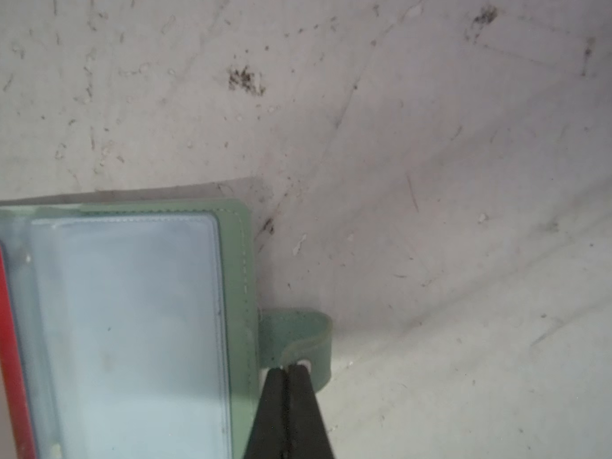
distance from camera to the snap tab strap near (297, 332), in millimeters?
121
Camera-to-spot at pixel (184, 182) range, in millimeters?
105
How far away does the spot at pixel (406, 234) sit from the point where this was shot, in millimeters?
121
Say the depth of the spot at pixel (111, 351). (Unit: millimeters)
110
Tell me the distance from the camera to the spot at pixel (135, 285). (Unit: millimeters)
106
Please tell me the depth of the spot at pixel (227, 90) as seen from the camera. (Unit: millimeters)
102
